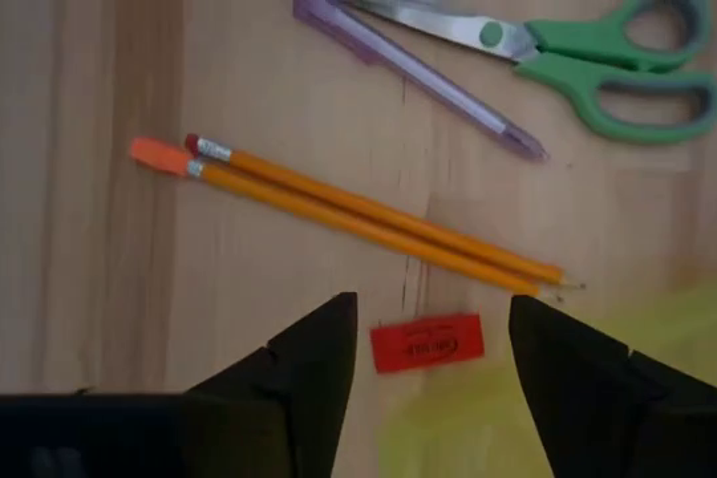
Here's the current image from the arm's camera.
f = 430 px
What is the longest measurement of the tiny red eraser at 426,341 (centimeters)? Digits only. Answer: 5.4
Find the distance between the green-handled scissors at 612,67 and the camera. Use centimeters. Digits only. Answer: 21.4
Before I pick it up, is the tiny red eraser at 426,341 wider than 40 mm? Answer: no
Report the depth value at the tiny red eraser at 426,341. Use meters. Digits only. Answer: 0.204
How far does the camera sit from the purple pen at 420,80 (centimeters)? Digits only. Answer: 20.4
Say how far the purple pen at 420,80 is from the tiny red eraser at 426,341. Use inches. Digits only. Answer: 4.9
